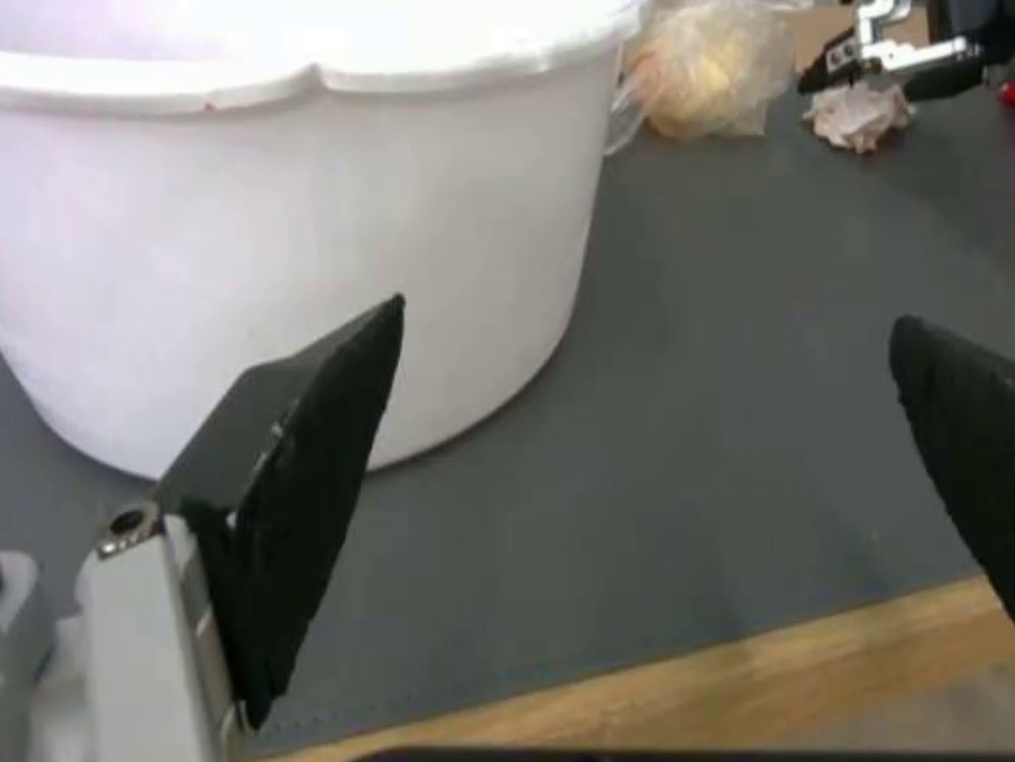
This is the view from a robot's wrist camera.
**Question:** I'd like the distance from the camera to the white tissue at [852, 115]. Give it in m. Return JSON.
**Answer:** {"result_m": 0.423}

